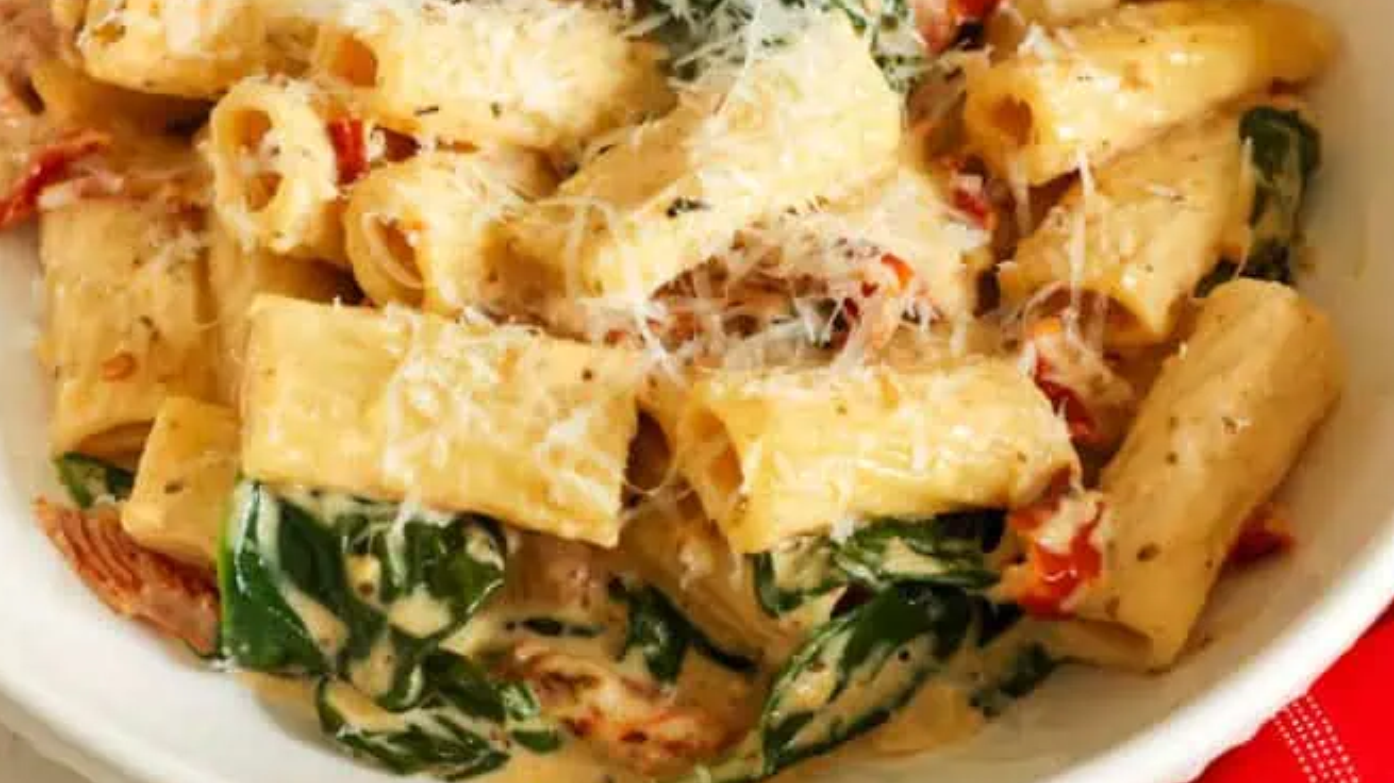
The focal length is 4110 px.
Teleop here, how wide is the pasta tube located at <437, 413> so I can set the jaws? In cm, please. Leave out the unit.
2.1
How long is the pasta tube located at <437, 413> from one end to the other? In cm, please. Leave out the unit.
4.5
